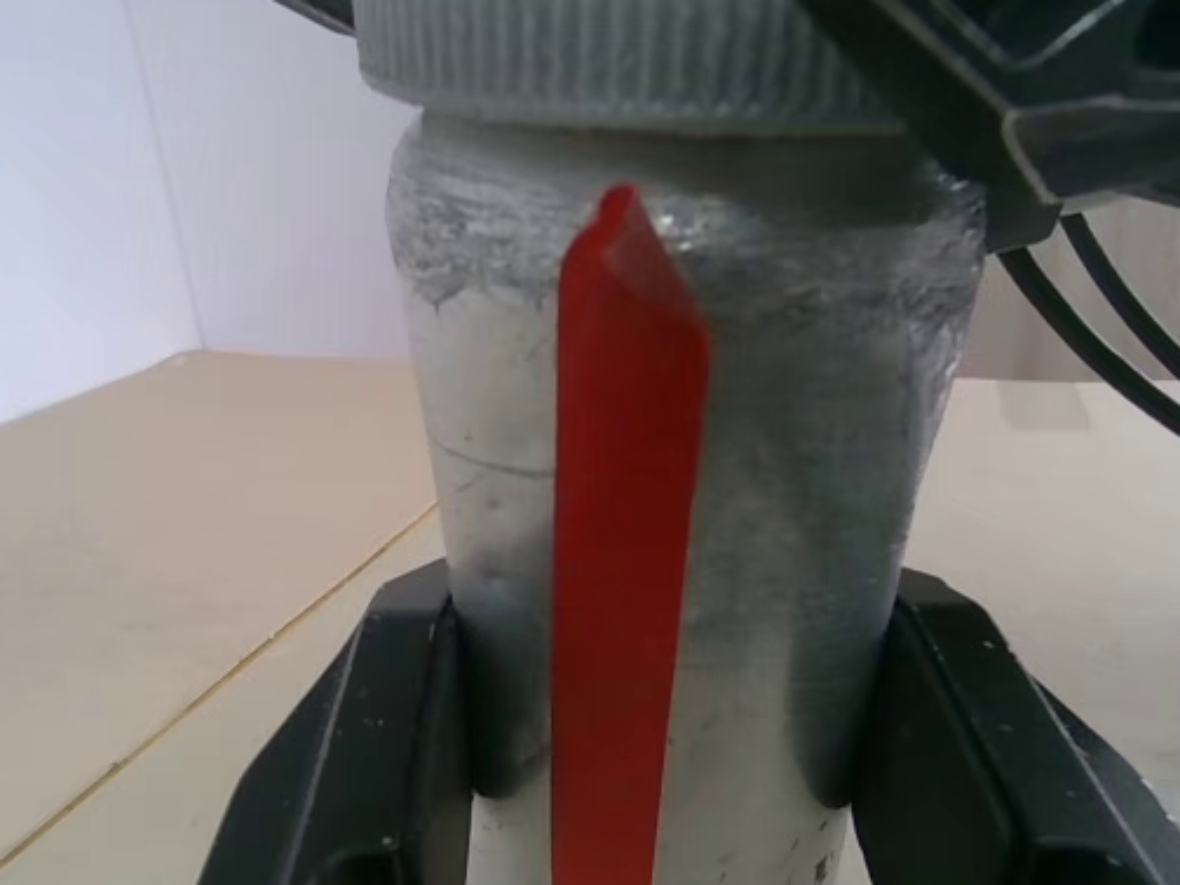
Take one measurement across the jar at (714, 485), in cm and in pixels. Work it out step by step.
True size ≈ 3.7 cm
Endpoints: (443, 518), (925, 460)
Size in the image = √((925 - 443)² + (518 - 460)²) = 485 px
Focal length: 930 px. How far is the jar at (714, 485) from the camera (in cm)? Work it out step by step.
Depth = focal length × true size / size in the image = 930 × 3.7 / 485 = 7.1 cm
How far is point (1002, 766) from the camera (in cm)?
6.2
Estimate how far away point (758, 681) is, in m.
0.07
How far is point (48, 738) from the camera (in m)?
0.31
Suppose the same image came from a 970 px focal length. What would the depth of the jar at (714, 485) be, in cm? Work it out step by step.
Depth = focal length × true size / size in the image = 970 × 3.7 / 485 = 7.4 cm
